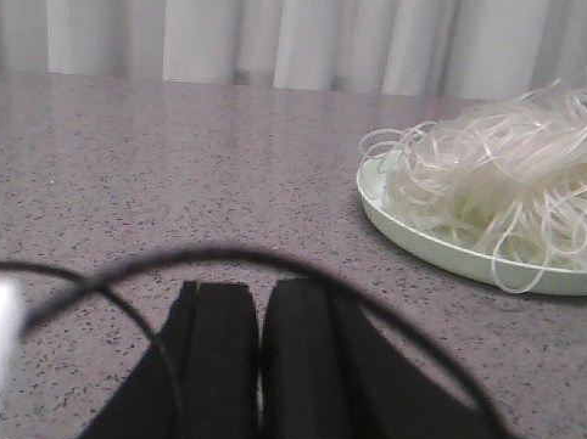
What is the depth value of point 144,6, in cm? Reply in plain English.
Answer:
Looking through the camera, point 144,6 is about 68.3 centimeters away.
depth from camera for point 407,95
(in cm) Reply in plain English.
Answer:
The estimated depth of point 407,95 from the camera is 72.2 centimeters.
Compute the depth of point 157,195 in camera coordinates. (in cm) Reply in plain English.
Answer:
From the viewpoint of this photo, point 157,195 is 39.3 centimeters away.
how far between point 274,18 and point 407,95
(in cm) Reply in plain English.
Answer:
A string stretched from point 274,18 to point 407,95 would measure 18.4 centimeters.
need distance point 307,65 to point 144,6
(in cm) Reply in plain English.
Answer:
The segment joining point 307,65 and point 144,6 has a length of 20.4 centimeters.
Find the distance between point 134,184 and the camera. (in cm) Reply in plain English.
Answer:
Point 134,184 has a depth from the camera of 40.7 centimeters.
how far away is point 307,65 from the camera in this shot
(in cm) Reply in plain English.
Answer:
The camera sees point 307,65 at a depth of 69.8 centimeters.
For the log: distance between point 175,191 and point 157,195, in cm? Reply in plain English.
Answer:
As the crow flies, point 175,191 to point 157,195 is 1.4 centimeters.
